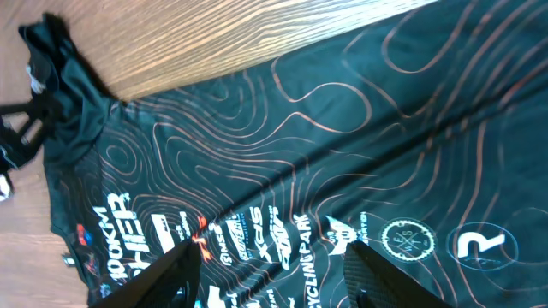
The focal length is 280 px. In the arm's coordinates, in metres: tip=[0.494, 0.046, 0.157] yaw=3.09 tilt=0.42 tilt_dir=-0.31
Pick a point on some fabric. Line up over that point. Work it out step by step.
Fabric: at (368, 140)
Where the gripper would land: (348, 138)
Gap right in the picture ≈ 0.017 m
Gap up in the picture ≈ 0.000 m
Picture right, in the arm's axes = (cos(yaw), sin(yaw)) = (cos(3.09), sin(3.09)) = (-0.999, 0.052)
Picture up, in the arm's axes = (-sin(yaw), cos(yaw)) = (-0.052, -0.999)
Move = gap right * picture right + gap up * picture up = 0.017 * (-0.999, 0.052) + 0.000 * (-0.052, -0.999) = (-0.017, 0.001) m
New position = tip + move = (0.494, 0.046) + (-0.017, 0.001) = (0.477, 0.047) m
Distance to move = sqrt((-0.017)^2 + 0.001^2) = 0.017 m
Lined up before moving (within 0.02 m)? 0.017 < 0.02, so yes
